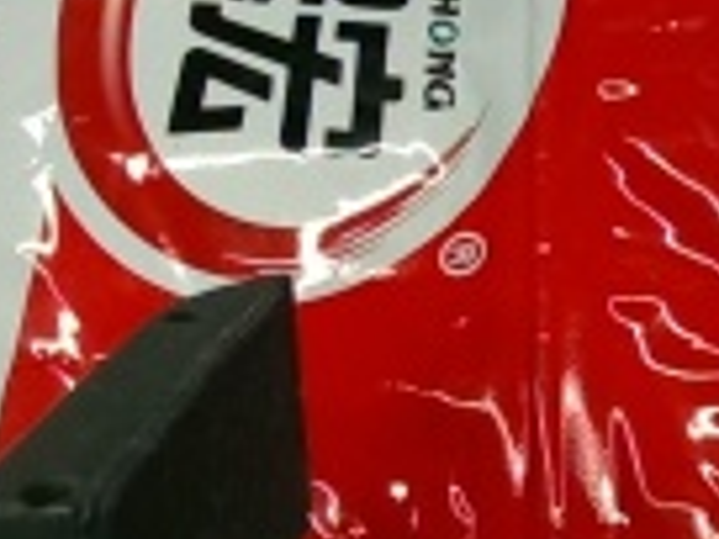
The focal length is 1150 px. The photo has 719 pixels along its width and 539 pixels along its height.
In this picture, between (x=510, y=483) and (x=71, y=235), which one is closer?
(x=510, y=483)

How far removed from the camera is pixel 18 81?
0.478ft

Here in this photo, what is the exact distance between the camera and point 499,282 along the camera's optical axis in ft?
0.39

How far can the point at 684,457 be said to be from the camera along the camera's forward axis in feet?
0.33

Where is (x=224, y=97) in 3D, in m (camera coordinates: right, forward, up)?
(-0.015, 0.139, 0.020)

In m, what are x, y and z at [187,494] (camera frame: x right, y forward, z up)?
(-0.010, 0.076, -0.014)

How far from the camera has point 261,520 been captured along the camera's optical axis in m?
0.09

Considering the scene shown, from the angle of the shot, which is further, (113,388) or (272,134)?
(272,134)

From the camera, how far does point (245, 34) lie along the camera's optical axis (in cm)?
14.3

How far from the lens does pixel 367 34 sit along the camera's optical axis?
0.452 ft

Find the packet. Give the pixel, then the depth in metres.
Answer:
(372, 134), 0.131 metres

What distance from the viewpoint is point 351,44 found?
137 millimetres

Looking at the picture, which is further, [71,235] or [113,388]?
[71,235]

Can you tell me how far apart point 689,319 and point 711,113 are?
0.02m

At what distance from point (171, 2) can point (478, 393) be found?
0.217 ft

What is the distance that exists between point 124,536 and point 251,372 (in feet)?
0.06

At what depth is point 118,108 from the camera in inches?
5.57
